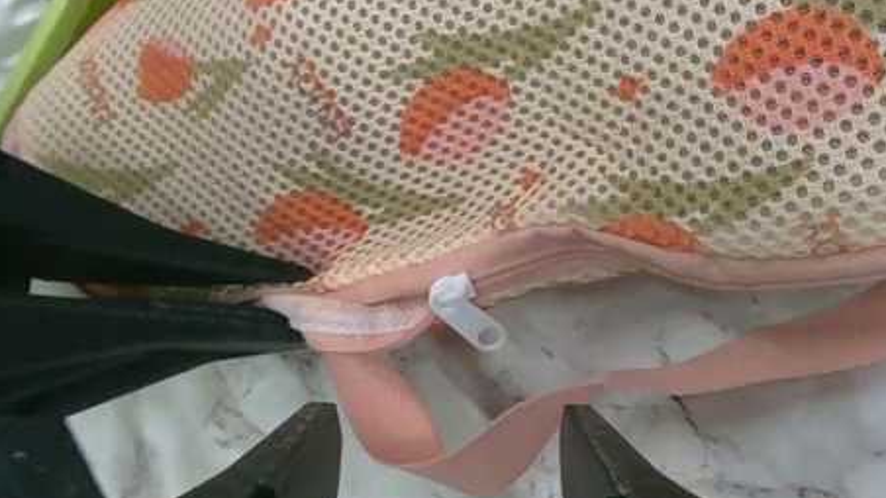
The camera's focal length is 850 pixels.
* **the bag at (516,63) depth along approach from fingertips:** 7.7 cm
* **the bag at (516,63) side-to-side offset from the gripper axis:** Right 1.5 cm
